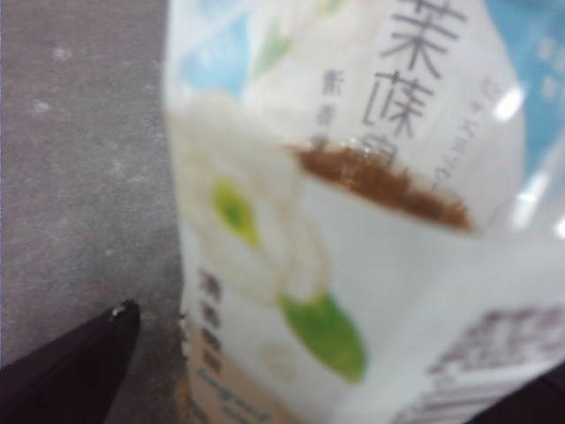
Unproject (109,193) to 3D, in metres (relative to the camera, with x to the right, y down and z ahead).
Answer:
(-0.111, -0.012, 0.249)

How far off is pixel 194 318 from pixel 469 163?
164 millimetres

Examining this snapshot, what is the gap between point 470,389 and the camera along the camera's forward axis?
97 millimetres

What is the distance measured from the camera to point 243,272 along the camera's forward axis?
0.260 ft

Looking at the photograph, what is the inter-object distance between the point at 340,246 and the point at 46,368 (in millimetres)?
108

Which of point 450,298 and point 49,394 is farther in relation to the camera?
point 450,298

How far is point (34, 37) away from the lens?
0.350 meters

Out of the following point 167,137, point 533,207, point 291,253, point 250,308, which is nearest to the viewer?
point 250,308

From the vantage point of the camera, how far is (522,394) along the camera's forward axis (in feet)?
0.287

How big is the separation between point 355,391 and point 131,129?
27.0cm

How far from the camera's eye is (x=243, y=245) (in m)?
0.141

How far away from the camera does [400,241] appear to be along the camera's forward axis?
0.159 m

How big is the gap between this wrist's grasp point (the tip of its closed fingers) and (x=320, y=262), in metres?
0.037

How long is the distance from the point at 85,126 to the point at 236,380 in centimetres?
27.0

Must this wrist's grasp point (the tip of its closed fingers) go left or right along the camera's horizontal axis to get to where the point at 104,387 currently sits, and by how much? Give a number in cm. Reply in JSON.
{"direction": "left", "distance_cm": 4.9}

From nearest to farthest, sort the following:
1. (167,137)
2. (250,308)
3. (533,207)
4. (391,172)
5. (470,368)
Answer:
(250,308), (470,368), (533,207), (391,172), (167,137)

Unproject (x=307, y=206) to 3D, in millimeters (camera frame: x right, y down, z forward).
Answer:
(8, -3, 179)

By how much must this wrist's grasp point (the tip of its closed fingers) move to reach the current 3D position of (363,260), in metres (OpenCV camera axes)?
(0.028, -0.011, 0.036)

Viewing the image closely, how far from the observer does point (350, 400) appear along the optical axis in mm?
66

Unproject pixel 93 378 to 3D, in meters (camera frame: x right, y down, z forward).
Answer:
(-0.048, 0.041, 0.099)

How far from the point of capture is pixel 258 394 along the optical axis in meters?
0.069

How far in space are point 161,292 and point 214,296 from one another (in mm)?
157

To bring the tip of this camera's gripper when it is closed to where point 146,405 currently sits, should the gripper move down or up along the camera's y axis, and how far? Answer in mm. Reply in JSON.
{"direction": "down", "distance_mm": 54}

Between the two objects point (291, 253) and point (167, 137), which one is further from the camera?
point (167, 137)

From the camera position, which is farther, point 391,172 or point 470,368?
point 391,172

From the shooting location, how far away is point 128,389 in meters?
0.178
